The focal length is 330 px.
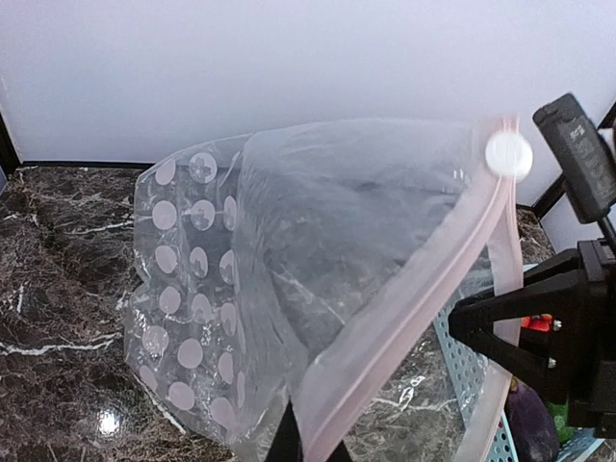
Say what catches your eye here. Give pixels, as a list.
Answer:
- white slider (508, 154)

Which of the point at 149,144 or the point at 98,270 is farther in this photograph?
the point at 149,144

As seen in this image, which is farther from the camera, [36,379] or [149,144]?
[149,144]

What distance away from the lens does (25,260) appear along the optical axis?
0.345m

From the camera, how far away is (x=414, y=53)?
41.2cm

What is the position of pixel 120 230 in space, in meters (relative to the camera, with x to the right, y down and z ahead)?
(-0.247, -0.002, 0.412)

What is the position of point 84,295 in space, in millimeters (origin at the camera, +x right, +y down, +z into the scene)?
(-266, 78, 344)

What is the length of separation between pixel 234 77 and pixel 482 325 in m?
0.426

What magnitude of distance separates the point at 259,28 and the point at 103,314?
1.334 ft

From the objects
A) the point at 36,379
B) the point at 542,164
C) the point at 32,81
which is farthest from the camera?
the point at 542,164

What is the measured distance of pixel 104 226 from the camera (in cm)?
40.9

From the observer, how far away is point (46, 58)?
1.115 feet

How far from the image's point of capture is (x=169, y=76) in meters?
0.409

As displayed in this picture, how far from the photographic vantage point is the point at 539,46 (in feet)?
1.260

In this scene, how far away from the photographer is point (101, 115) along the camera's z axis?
1.429 ft

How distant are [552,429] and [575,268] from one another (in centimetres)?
31.5

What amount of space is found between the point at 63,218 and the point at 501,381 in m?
0.538

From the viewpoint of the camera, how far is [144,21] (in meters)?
0.339
